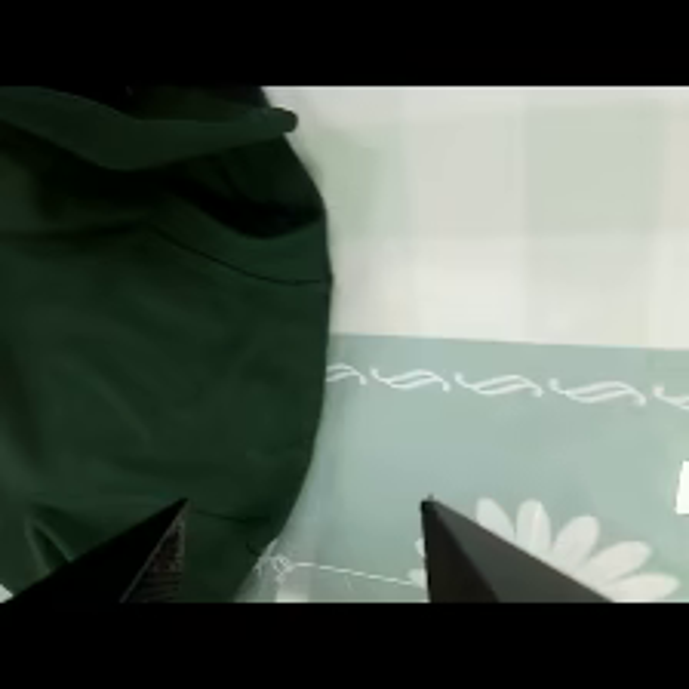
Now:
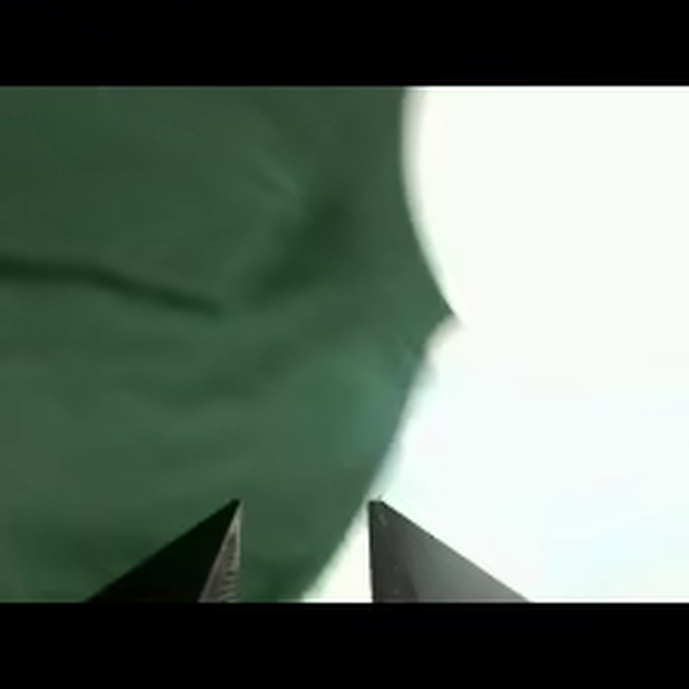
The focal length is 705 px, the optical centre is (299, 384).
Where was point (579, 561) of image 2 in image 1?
out of view
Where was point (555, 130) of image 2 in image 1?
out of view
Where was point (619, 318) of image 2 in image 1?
out of view
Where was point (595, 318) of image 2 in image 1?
out of view
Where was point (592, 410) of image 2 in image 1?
out of view
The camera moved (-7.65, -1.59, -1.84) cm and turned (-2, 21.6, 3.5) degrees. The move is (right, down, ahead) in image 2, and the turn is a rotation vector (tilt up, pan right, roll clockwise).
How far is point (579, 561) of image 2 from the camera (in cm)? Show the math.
Same point in image 1: out of view, so can't triangulate
Depth ~ 35.7 cm
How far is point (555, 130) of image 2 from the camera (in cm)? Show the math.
Same point in image 1: out of view, so can't triangulate
Depth ~ 23.9 cm
